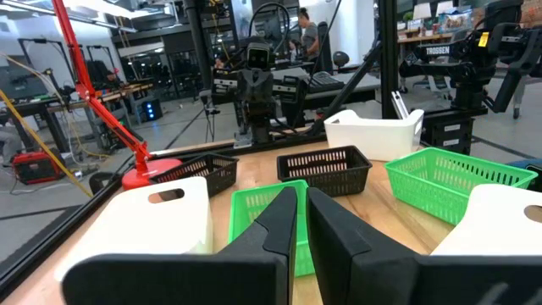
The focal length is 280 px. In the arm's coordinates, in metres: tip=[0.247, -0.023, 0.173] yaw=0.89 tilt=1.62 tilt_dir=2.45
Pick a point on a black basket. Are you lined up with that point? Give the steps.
Black basket: pixel (340, 174)
Going straight down, the gripper lands: below the picture
Gap right in the picture ~ 0.080 m
Gap up in the picture ~ 0.326 m
Picture right, in the arm's axes = (cos(yaw), sin(yaw)) = (cos(0.89), sin(0.89)) = (0.629, 0.777)
Picture up, in the arm's axes = (-sin(yaw), cos(yaw)) = (-0.777, 0.629)
Move = gap right * picture right + gap up * picture up = 0.080 * (0.629, 0.777) + 0.326 * (-0.777, 0.629) = (-0.203, 0.267) m
Goal = tip + move = (0.247, -0.023) + (-0.203, 0.267) = (0.044, 0.244) m
Length of the move = sqrt((-0.203)**2 + 0.267**2) = 0.335 m
Lined up (within 0.02 m)? 0.335 >= 0.02, so no
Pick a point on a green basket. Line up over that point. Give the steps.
Green basket: pixel (428, 187)
Going straight down, the gripper lands: below the picture
Gap right in the picture ~ 0.180 m
Gap up in the picture ~ 0.243 m
Picture right, in the arm's axes = (cos(yaw), sin(yaw)) = (cos(0.89), sin(0.89)) = (0.629, 0.777)
Picture up, in the arm's axes = (-sin(yaw), cos(yaw)) = (-0.777, 0.629)
Move = gap right * picture right + gap up * picture up = 0.180 * (0.629, 0.777) + 0.243 * (-0.777, 0.629) = (-0.076, 0.293) m
Goal = tip + move = (0.247, -0.023) + (-0.076, 0.293) = (0.171, 0.270) m
Length of the move = sqrt((-0.076)**2 + 0.293**2) = 0.303 m
Already lined up (within 0.02 m)? 0.303 >= 0.02, so no
